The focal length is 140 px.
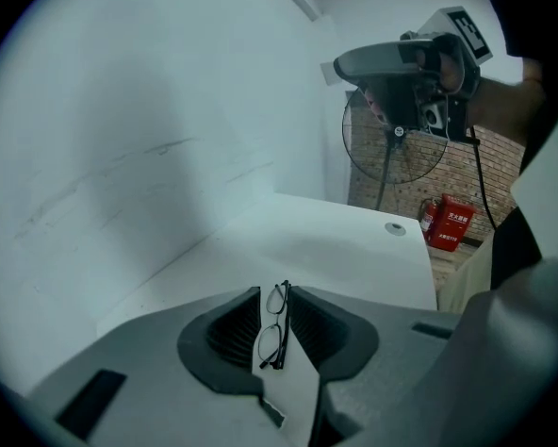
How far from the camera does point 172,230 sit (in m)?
0.332

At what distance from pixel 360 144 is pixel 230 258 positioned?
1.639m

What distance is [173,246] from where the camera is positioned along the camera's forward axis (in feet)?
1.121

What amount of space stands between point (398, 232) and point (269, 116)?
0.646 m

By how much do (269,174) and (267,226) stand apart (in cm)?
28.1

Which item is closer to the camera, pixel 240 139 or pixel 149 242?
pixel 149 242

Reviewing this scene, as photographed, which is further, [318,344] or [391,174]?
[391,174]

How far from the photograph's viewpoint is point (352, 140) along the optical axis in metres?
1.285

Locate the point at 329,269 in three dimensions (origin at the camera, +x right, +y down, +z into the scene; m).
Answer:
(0.110, 0.100, 0.295)

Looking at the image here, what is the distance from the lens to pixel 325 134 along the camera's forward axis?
1058 mm

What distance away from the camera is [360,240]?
13.84 inches

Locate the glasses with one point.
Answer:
[273,325]

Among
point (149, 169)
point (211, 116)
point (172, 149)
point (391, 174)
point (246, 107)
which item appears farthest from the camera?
point (391, 174)

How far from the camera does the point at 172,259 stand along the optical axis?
13.54 inches

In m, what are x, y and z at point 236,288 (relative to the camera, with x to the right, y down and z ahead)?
(-0.089, 0.135, 0.276)

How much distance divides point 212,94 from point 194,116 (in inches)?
3.83

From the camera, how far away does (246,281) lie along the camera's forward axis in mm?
289

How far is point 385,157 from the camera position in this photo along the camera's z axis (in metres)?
0.949
